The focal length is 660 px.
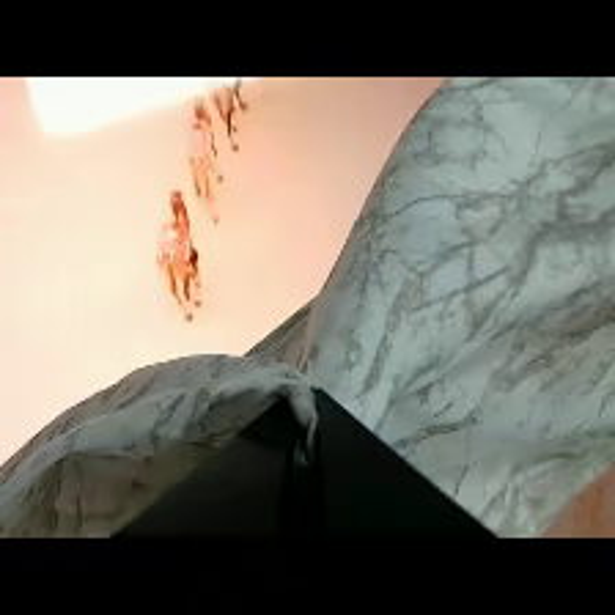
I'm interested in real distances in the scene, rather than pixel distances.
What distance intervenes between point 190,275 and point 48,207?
79 mm

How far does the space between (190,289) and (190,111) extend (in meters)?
0.095

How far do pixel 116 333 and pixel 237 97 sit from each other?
142mm

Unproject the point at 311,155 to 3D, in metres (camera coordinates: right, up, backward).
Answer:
(0.014, 0.091, -0.368)

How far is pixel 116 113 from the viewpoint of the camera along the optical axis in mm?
340

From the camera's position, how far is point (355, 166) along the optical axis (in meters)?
0.375

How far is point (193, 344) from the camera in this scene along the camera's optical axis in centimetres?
34.8

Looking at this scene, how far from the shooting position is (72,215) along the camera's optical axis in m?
0.335

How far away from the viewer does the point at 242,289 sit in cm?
35.6

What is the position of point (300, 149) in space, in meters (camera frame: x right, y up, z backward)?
(0.008, 0.094, -0.366)

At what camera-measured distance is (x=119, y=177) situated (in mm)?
341

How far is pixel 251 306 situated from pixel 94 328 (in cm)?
8.2

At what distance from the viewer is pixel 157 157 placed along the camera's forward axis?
13.60 inches

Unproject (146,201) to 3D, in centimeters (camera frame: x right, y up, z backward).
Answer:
(-7.3, 6.1, -34.4)

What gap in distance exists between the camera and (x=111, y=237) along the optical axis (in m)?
0.339

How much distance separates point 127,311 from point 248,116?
12.4 centimetres

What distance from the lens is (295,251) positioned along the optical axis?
0.365 metres

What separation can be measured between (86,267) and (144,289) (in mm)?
31
